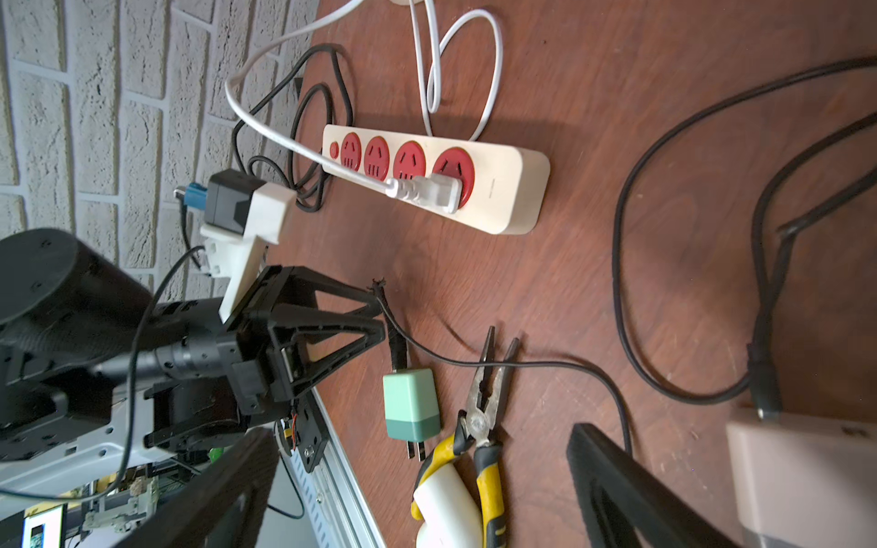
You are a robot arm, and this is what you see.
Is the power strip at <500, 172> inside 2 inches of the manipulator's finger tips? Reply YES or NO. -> NO.
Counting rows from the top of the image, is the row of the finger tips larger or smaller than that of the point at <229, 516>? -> Smaller.
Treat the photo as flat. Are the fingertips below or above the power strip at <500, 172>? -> Below.
